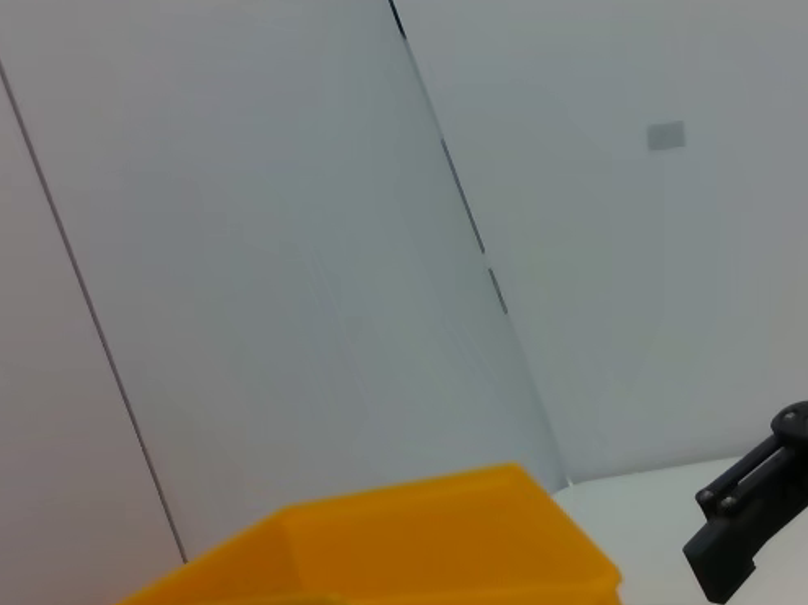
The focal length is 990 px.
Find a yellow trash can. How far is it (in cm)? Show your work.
Location: (459, 576)
Edges: (172, 573), (617, 573)
Size in pixels = 617 - 172 = 445 px
Actual size ≈ 24.0 cm
Depth = focal length * actual size / size in pixels = 990 * 24.0 / 445 = 53.4 cm
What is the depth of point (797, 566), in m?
0.564
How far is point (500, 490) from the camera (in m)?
0.494
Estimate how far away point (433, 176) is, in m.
0.894
